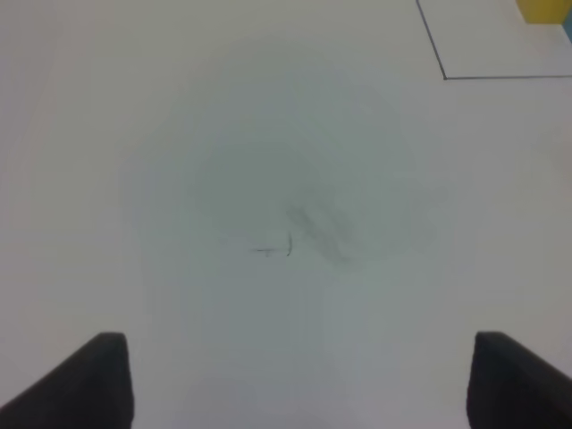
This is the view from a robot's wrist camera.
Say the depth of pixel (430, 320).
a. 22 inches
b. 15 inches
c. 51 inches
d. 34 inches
b
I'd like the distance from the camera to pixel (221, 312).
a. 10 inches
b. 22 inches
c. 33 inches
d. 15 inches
d
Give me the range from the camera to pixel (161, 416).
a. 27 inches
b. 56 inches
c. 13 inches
c
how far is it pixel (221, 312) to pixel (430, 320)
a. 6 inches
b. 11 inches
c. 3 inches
a
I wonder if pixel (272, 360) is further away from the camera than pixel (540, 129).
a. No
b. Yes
a
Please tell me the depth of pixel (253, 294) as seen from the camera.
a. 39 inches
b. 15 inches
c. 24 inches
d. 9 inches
b
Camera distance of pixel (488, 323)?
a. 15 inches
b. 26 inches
a
